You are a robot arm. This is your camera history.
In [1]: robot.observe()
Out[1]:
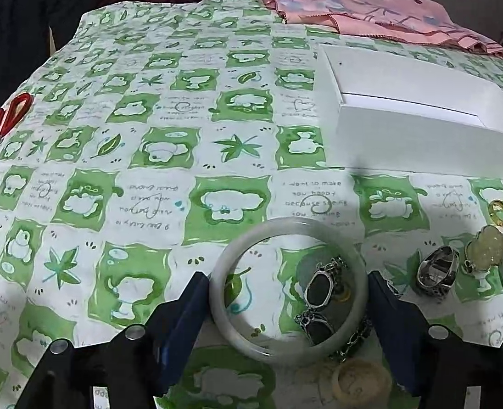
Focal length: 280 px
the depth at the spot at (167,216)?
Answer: 14.9 cm
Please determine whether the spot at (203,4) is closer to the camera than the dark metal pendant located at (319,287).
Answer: no
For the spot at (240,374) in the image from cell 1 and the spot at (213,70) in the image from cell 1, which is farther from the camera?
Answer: the spot at (213,70) in the image from cell 1
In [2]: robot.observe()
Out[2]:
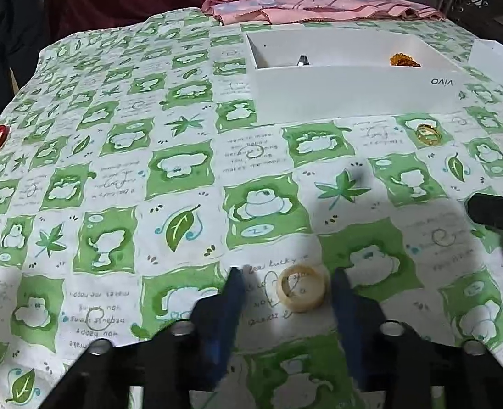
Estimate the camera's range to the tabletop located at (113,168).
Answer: 18.7 cm
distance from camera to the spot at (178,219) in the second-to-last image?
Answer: 14.8 cm
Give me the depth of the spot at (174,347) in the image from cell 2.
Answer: 7.0 cm
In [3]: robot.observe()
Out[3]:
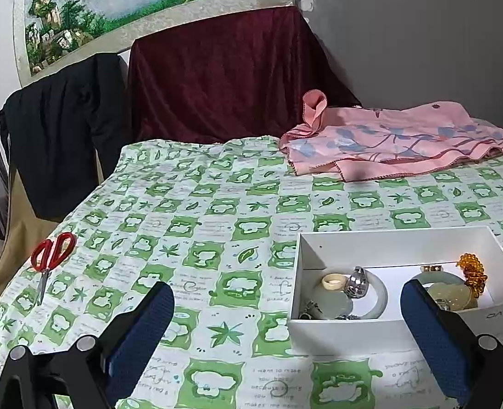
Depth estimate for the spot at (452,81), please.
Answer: 61.2 cm
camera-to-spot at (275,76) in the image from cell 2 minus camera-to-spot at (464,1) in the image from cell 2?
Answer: -31.0 cm
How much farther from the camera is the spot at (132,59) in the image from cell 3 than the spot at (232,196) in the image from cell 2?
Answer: 42.0 cm
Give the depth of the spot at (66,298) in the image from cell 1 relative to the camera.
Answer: 11.9 cm
